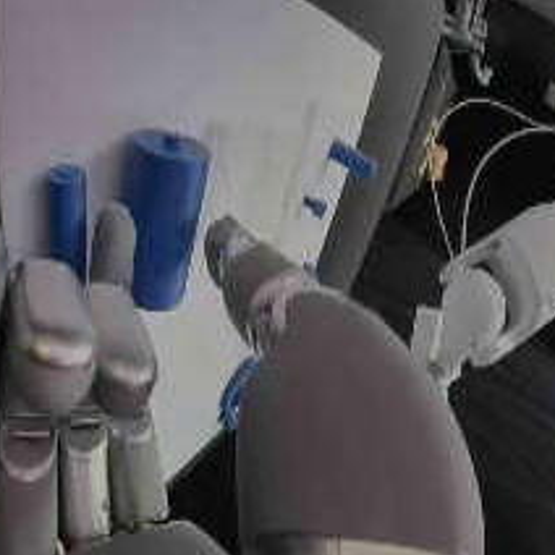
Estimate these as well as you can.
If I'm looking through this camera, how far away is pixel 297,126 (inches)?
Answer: 10.1 in.
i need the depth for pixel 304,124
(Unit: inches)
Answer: 10.4 in.
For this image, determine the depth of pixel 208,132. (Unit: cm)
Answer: 17.4 cm.
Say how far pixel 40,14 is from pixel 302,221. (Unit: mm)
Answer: 274 mm.
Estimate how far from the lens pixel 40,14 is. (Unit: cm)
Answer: 8.1 cm.
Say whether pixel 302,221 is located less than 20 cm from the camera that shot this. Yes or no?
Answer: No.
